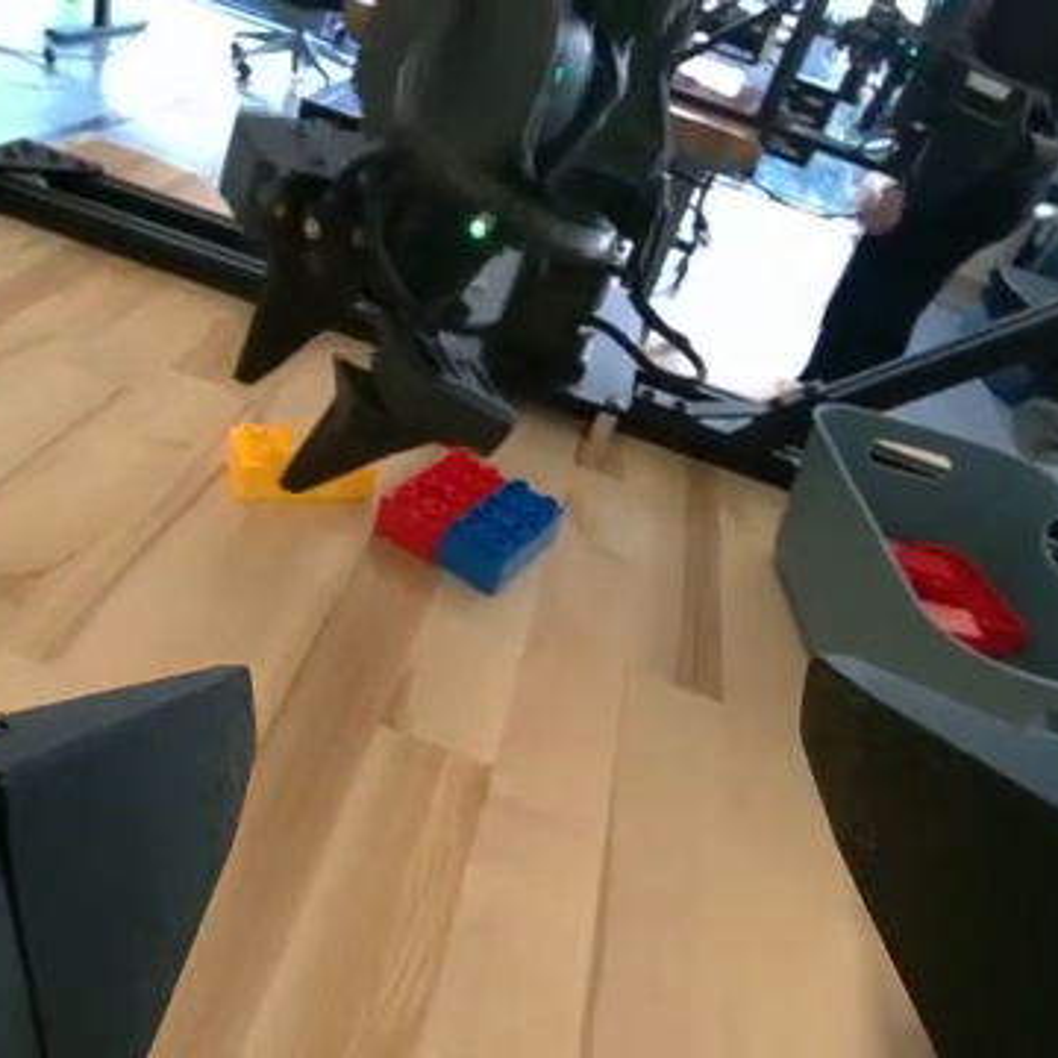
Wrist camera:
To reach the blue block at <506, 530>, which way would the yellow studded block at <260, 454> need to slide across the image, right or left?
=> Right.
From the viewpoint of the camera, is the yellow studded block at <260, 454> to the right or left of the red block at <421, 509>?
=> Left.
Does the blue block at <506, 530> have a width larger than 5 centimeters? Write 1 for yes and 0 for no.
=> 0
